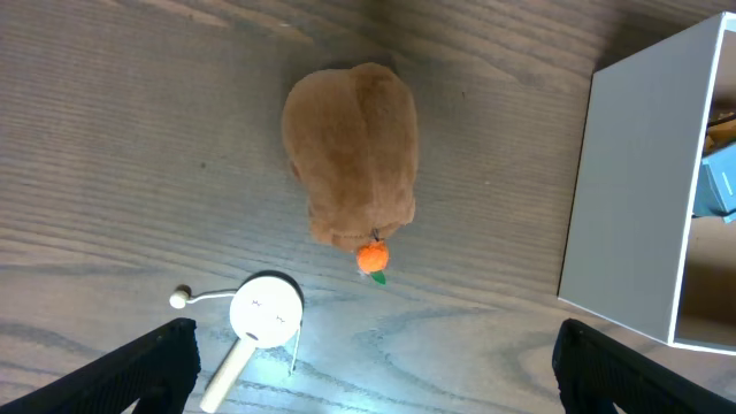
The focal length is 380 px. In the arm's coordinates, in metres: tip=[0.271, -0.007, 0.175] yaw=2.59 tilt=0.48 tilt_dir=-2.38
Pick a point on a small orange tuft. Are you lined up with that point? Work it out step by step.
Small orange tuft: at (372, 258)
Where the gripper would land: (336, 255)
Offset right in the picture ≈ 0.020 m
Offset up in the picture ≈ 0.003 m
Picture right, in the arm's axes = (cos(yaw), sin(yaw)) = (cos(2.59), sin(2.59)) = (-0.852, 0.524)
Picture up, in the arm's axes = (-sin(yaw), cos(yaw)) = (-0.524, -0.852)
Move = offset right × picture right + offset up × picture up = 0.020 × (-0.852, 0.524) + 0.003 × (-0.524, -0.852) = (-0.019, 0.008) m
Goal = tip + move = (0.271, -0.007) + (-0.019, 0.008) = (0.252, 0.001) m
Length of the move = √((-0.019)² + 0.008²) = 0.021 m
Lined up (within 0.02 m)? 0.021 ≥ 0.02, so no
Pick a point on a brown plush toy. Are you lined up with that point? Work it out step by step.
Brown plush toy: at (351, 155)
Where the gripper would land: (336, 255)
Offset right in the picture ≈ 0.003 m
Offset up in the picture ≈ 0.062 m
Picture right, in the arm's axes = (cos(yaw), sin(yaw)) = (cos(2.59), sin(2.59)) = (-0.852, 0.524)
Picture up, in the arm's axes = (-sin(yaw), cos(yaw)) = (-0.524, -0.852)
Move = offset right × picture right + offset up × picture up = 0.003 × (-0.852, 0.524) + 0.062 × (-0.524, -0.852) = (-0.035, -0.051) m
Goal = tip + move = (0.271, -0.007) + (-0.035, -0.051) = (0.236, -0.058) m
Length of the move = √((-0.035)² + (-0.051)²) = 0.062 m
Lined up (within 0.02 m)? 0.062 ≥ 0.02, so no
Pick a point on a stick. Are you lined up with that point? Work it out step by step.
Stick: at (265, 311)
Where the gripper would land: (336, 255)
Offset right in the picture ≈ -0.051 m
Offset up in the picture ≈ -0.040 m
Picture right, in the arm's axes = (cos(yaw), sin(yaw)) = (cos(2.59), sin(2.59)) = (-0.852, 0.524)
Picture up, in the arm's axes = (-sin(yaw), cos(yaw)) = (-0.524, -0.852)
Move = offset right × picture right + offset up × picture up = -0.051 × (-0.852, 0.524) + (-0.040) × (-0.524, -0.852) = (0.064, 0.007) m
Goal = tip + move = (0.271, -0.007) + (0.064, 0.007) = (0.335, 0.000) m
Length of the move = √(0.064² + 0.007²) = 0.064 m
Lined up (within 0.02 m)? 0.064 ≥ 0.02, so no
